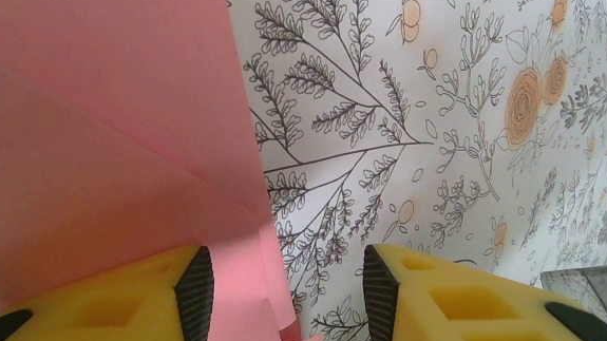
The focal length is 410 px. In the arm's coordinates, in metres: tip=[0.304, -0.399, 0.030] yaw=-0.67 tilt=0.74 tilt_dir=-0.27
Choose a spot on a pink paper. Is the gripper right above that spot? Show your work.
Pink paper: pixel (98, 150)
Where the gripper would land: (256, 243)
Error right in the picture ≈ -0.035 m
Error up in the picture ≈ 0.031 m
Picture right, in the arm's axes = (cos(yaw), sin(yaw)) = (cos(-0.67), sin(-0.67)) = (0.784, -0.621)
Picture up, in the arm's axes = (-sin(yaw), cos(yaw)) = (0.621, 0.784)
Move = error right × picture right + error up × picture up = -0.035 × (0.784, -0.621) + 0.031 × (0.621, 0.784) = (-0.008, 0.046) m
New position = tip + move = (0.304, -0.399) + (-0.008, 0.046) = (0.296, -0.353) m
Length of the move = √((-0.008)² + 0.046²) = 0.047 m
Lined up (within 0.02 m)? 0.047 ≥ 0.02, so no
